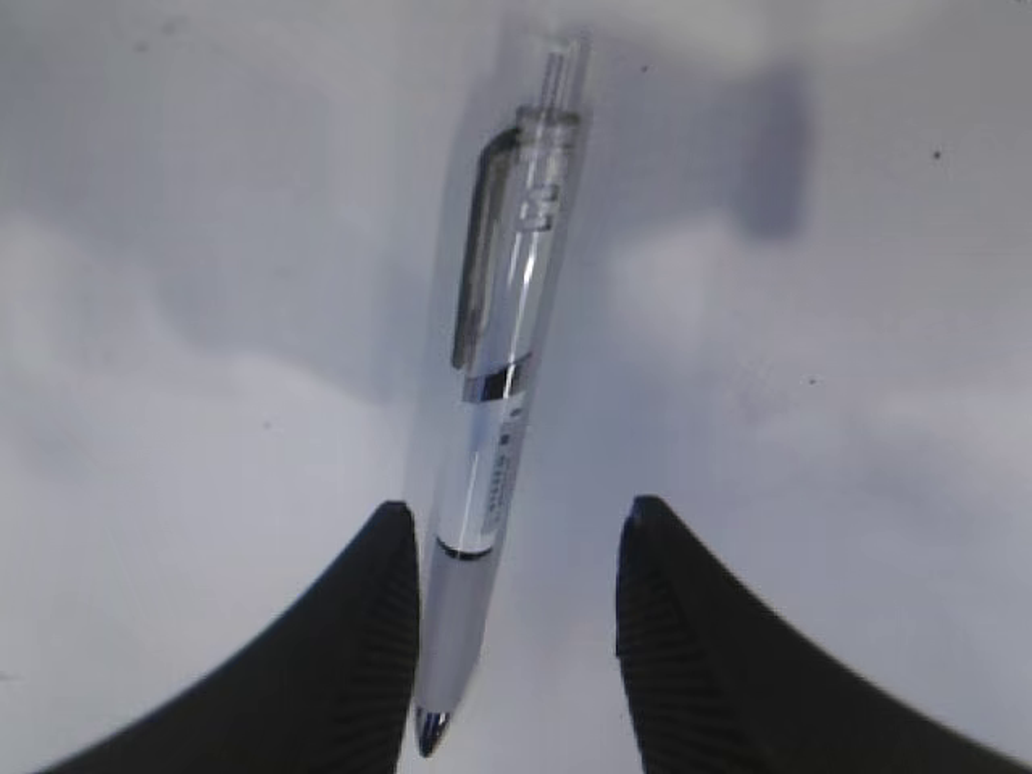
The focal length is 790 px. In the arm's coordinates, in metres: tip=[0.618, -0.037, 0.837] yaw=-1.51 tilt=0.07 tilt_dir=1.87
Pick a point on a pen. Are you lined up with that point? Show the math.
Pen: pixel (510, 270)
Spot straight below the gripper: (518, 425)
Error right in the picture ≈ -0.002 m
Error up in the picture ≈ 0.029 m
Picture right, in the arm's axes = (cos(yaw), sin(yaw)) = (cos(-1.51), sin(-1.51)) = (0.061, -0.998)
Picture up, in the arm's axes = (-sin(yaw), cos(yaw)) = (0.998, 0.061)
Move = error right × picture right + error up × picture up = -0.002 × (0.061, -0.998) + 0.029 × (0.998, 0.061) = (0.029, 0.004) m
Target = tip + move = (0.618, -0.037) + (0.029, 0.004) = (0.647, -0.033) m
Distance to move = √(0.029² + 0.004²) = 0.029 m
Lined up (within 0.02 m)? 0.029 ≥ 0.02, so no
